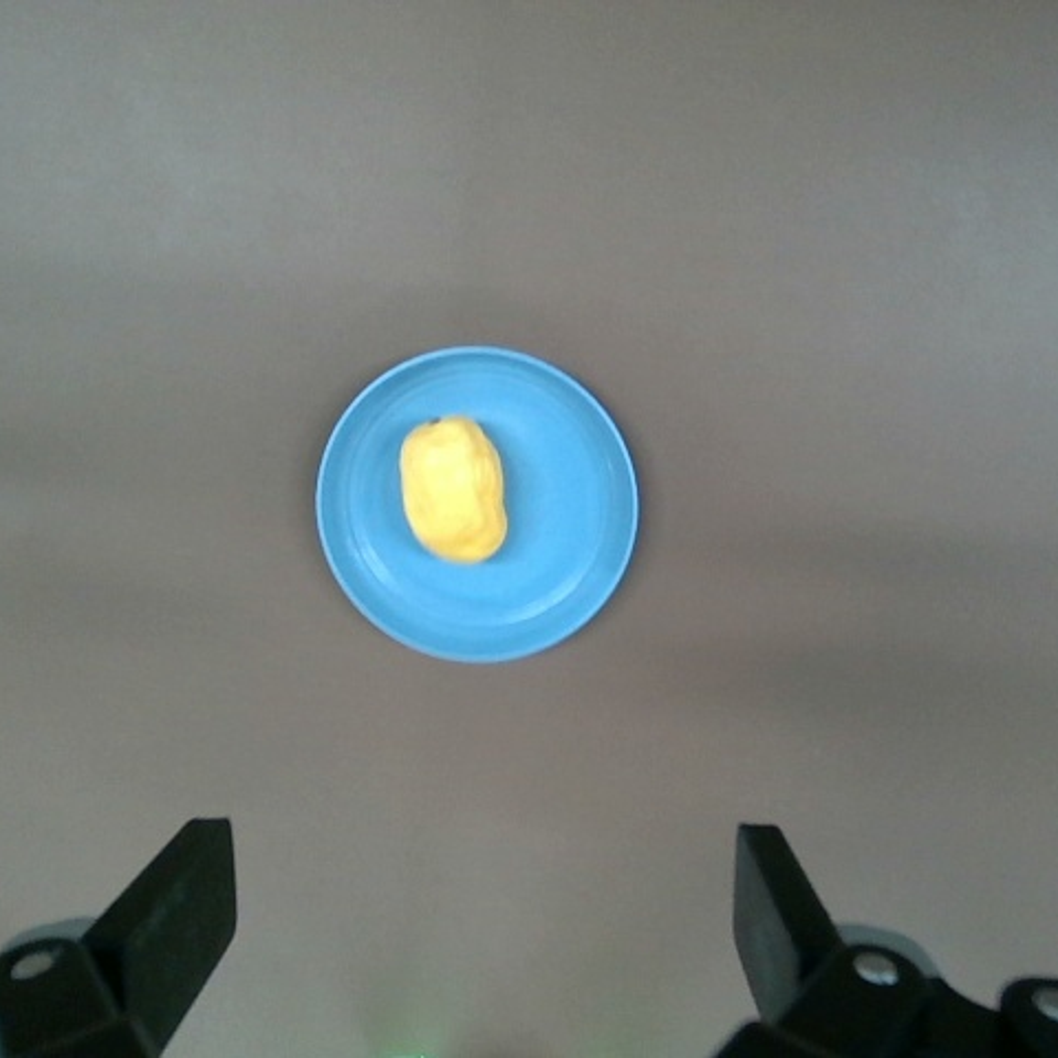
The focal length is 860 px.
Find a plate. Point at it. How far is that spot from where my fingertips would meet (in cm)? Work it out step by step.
Where the fingertips would meet: at (493, 843), depth ≈ 16.4 cm
Plate: at (503, 607), depth ≈ 55.8 cm
Forward = object depth − fingertip depth = 55.8 − 16.4 = 39.4 cm
Right of the fingertips ≈ -1.9 cm
Down from the fingertips ≈ -1.1 cm
Distance = √(forward² + right² + down²) = √(39.4² + (-1.9)² + (-1.1)²) = 39.5 cm
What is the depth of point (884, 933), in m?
0.615
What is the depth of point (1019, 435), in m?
0.532
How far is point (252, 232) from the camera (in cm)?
51.1
